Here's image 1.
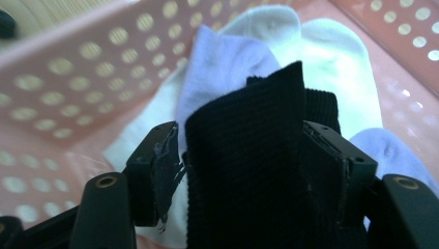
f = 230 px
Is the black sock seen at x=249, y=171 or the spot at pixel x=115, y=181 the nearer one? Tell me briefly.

The spot at pixel x=115, y=181, I think.

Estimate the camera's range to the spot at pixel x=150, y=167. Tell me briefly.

About 6.8 centimeters from the camera.

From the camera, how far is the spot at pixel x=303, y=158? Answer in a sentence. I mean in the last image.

I'd estimate 9.3 centimeters.

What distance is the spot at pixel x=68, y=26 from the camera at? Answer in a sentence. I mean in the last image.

The camera is 9.5 centimeters from the spot at pixel x=68, y=26.

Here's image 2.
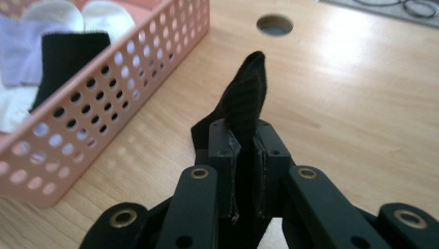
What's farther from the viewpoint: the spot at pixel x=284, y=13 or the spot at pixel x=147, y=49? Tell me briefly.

Farther: the spot at pixel x=284, y=13

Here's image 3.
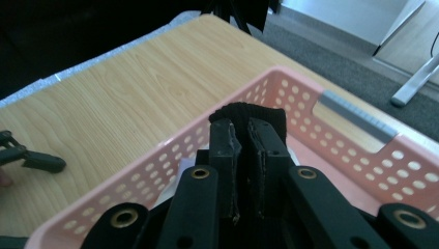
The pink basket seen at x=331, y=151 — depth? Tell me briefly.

27.2 centimeters or so.

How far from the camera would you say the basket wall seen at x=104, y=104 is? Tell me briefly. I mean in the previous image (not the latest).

Approximately 18.8 centimeters.

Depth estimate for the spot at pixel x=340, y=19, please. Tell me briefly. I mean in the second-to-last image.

31.0 centimeters or so.

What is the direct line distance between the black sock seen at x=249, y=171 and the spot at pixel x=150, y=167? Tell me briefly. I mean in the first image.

5.5 centimeters or so.

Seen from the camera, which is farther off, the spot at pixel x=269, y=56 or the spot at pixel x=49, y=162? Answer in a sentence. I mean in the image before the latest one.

My answer is the spot at pixel x=269, y=56.

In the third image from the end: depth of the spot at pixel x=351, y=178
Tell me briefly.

About 6.5 centimeters.

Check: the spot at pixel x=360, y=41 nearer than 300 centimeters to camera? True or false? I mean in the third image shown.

true

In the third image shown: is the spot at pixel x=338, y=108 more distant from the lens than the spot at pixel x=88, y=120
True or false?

false

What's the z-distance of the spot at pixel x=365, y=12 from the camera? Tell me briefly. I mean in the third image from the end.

About 19.3 centimeters.

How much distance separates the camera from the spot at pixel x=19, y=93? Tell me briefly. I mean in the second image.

24.9 centimeters from the camera.

